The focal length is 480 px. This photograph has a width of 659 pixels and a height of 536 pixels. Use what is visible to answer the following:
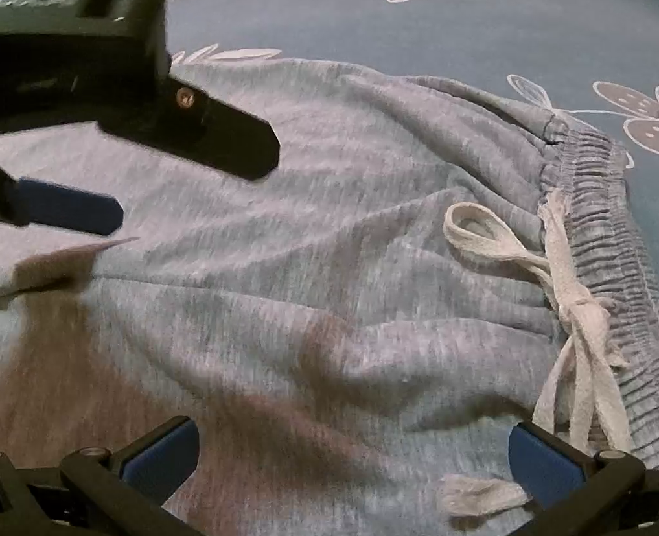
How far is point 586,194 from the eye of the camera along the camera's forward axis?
0.634ft

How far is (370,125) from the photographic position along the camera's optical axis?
0.894 feet

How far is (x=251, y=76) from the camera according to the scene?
0.331 metres

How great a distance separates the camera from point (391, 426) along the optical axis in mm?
149

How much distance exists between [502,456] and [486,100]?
204 mm

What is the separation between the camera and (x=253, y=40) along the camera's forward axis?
1.339 ft

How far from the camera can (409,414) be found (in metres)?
0.150

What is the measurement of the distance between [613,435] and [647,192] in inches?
6.92

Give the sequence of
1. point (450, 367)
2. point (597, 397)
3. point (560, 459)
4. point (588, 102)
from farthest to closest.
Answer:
point (588, 102)
point (450, 367)
point (597, 397)
point (560, 459)

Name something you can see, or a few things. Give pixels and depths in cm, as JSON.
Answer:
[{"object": "blue bed sheet", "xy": [501, 28], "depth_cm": 40.1}]

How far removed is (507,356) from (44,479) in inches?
5.36

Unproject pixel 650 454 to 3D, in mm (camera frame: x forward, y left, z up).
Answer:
(121, -103, -58)

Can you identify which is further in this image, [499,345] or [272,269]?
[272,269]

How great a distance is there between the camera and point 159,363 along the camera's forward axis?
177 millimetres

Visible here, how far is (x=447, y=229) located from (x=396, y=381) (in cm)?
7.4

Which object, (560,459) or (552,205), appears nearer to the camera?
(560,459)

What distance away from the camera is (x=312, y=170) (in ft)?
0.790

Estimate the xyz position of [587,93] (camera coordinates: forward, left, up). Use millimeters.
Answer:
(312, -192, 138)
